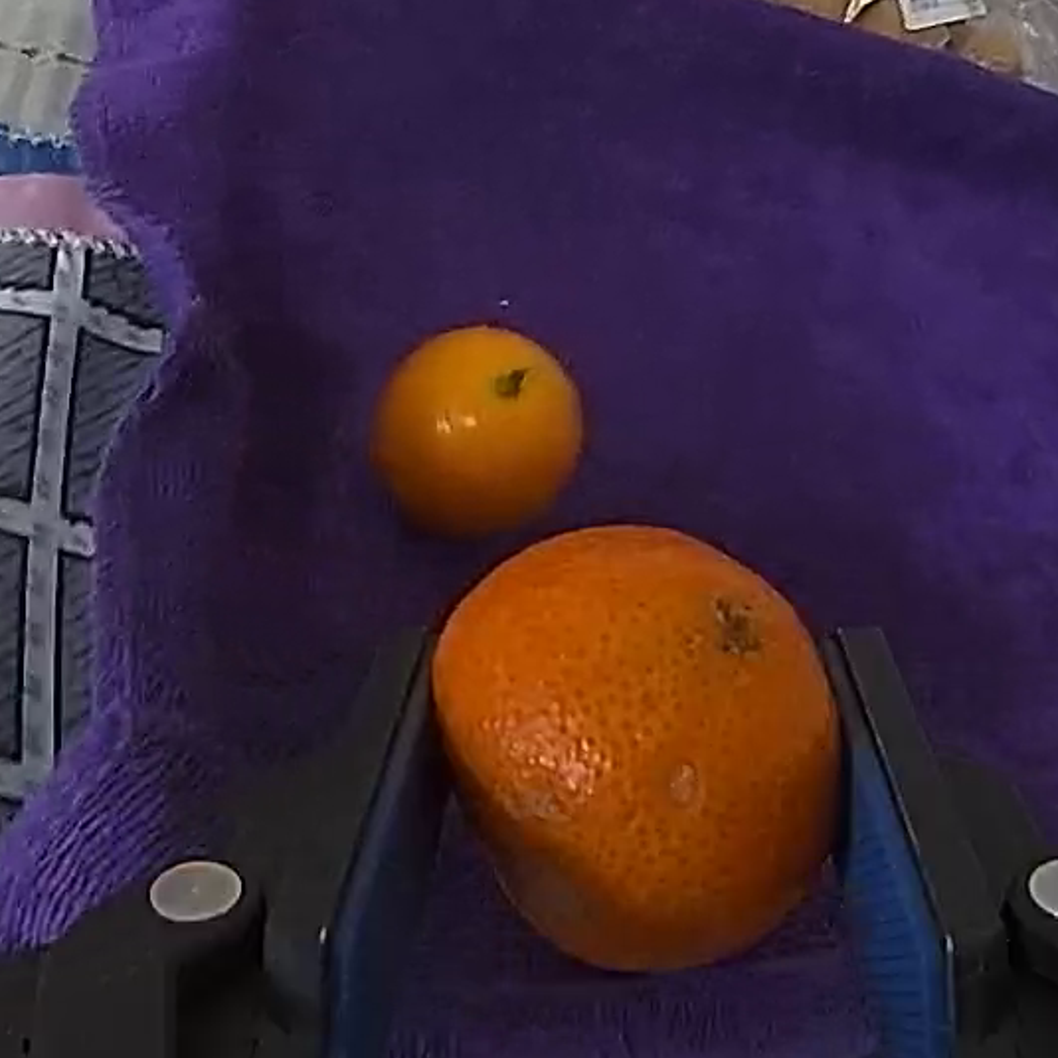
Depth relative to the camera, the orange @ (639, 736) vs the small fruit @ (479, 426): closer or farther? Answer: closer
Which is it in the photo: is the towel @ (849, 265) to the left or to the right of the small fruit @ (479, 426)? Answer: right
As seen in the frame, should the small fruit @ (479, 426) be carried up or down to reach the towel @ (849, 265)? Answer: up
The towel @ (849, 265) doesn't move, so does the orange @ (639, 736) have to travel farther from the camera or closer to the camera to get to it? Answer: farther
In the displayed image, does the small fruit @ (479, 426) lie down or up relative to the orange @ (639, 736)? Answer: up
